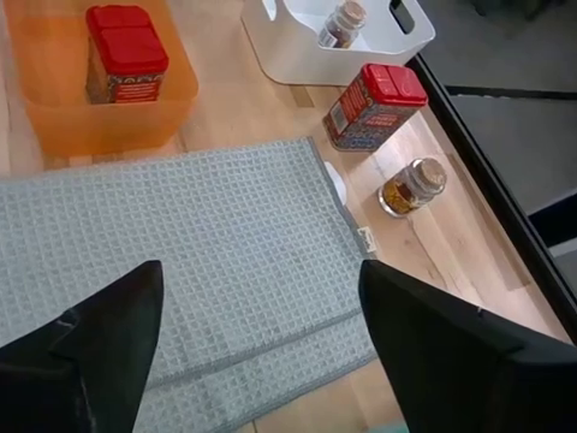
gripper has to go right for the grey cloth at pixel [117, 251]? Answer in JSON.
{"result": false}
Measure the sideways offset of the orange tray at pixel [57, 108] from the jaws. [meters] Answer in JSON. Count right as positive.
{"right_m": -0.129}
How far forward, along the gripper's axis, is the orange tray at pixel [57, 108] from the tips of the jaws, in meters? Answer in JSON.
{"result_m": 0.172}
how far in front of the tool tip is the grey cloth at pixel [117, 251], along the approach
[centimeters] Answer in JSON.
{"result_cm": 16.6}
